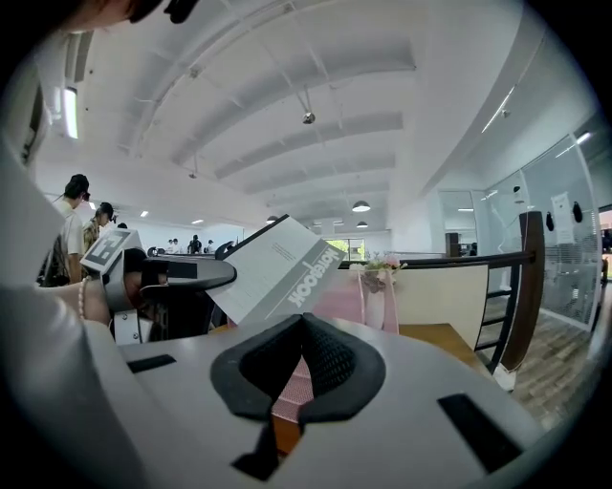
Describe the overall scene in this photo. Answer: A fisheye view from a gripper shows a bright indoor space with a white, curved, ribbed ceiling. A grey and white notebook is held up near the middle, beside another gripper-like device on the left. People stand in the background on the left, and there are glass partitions and a wood-look floor on the right.
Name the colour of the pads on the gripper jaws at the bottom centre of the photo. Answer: Black
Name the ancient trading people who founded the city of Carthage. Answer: Carthage was founded by the Phoenicians.
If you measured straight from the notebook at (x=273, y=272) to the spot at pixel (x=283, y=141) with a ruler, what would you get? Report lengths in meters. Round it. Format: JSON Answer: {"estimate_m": 3.8}
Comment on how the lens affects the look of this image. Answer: The wide fisheye lens bends straight lines and leaves dark, rounded corners.
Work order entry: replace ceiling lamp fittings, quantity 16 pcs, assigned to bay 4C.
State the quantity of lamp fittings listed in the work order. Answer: 16 pcs
